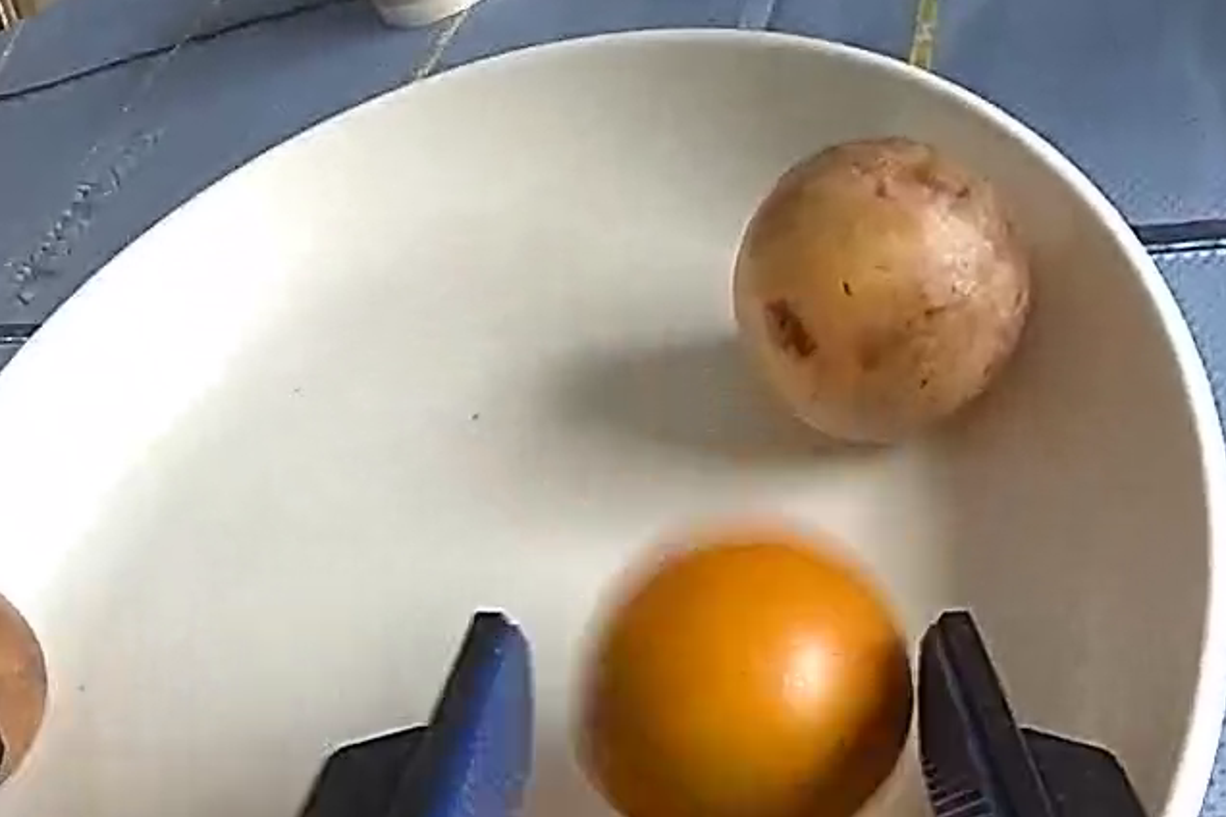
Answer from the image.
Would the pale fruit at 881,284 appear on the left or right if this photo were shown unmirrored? right
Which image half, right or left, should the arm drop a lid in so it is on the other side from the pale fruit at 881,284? left
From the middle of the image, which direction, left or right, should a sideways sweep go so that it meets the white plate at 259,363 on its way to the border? left
